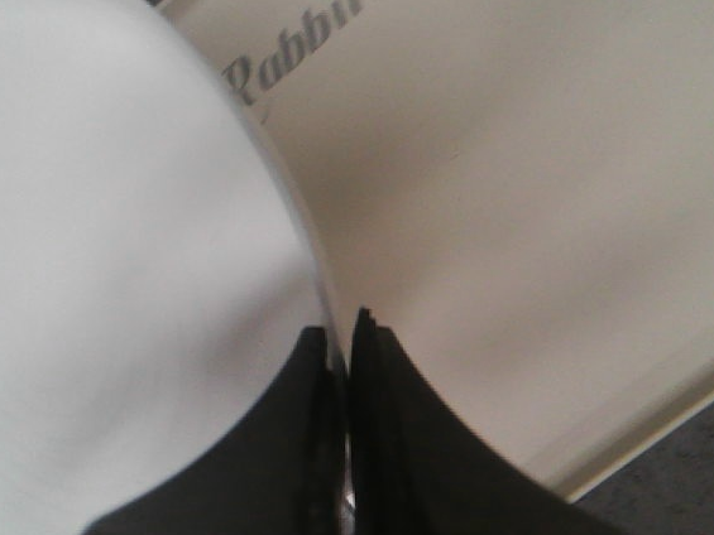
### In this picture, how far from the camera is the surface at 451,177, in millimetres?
255

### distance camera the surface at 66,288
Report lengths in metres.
0.164

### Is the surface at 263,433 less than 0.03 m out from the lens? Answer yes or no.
No.

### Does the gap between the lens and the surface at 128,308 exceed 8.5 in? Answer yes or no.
No.

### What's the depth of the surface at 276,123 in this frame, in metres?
0.268

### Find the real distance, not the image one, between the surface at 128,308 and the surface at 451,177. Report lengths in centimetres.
14.4

